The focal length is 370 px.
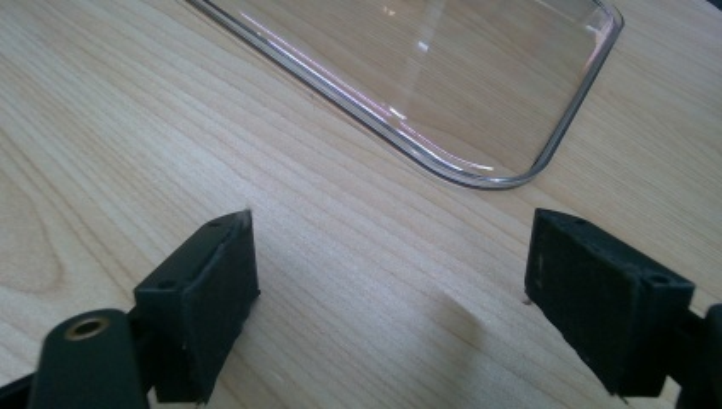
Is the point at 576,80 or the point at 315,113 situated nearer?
the point at 315,113

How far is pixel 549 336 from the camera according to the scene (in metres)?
0.118

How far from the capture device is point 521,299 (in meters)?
0.124

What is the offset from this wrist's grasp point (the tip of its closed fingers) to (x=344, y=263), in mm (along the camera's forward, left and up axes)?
(4, 14, -12)

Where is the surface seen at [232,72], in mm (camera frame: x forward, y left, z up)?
(149, 52, 53)

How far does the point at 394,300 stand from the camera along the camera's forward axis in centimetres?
11.3

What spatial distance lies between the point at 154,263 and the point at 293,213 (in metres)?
0.042

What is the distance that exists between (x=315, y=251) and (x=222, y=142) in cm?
5.2

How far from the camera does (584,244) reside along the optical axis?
6.9 cm

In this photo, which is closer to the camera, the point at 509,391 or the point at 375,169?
the point at 509,391

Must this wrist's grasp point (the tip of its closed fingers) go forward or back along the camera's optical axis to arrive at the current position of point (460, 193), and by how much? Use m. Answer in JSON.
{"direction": "forward", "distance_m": 0.030}

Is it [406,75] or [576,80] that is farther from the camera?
[576,80]

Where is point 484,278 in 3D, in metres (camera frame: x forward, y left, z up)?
(0.124, -0.042, -0.025)

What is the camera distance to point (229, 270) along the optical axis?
2.92 inches

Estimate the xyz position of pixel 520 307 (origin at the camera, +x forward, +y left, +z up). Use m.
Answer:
(0.122, -0.053, -0.034)

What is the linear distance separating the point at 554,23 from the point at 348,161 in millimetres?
194

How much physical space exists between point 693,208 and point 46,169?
0.839ft

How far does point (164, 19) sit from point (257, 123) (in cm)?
6.9

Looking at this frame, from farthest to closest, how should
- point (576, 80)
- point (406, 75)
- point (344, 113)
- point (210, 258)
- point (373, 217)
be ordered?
point (576, 80)
point (406, 75)
point (344, 113)
point (373, 217)
point (210, 258)

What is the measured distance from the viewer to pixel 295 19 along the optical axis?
17.7cm

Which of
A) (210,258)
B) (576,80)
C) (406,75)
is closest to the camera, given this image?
(210,258)

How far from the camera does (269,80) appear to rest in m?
0.152

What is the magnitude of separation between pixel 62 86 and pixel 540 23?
0.255 m

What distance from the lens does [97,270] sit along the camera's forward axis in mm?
98

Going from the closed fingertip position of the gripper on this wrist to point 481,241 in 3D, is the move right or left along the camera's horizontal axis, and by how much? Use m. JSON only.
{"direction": "right", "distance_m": 0.034}

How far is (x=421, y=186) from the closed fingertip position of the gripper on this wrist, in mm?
34

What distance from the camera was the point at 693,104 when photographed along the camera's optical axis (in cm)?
22.5
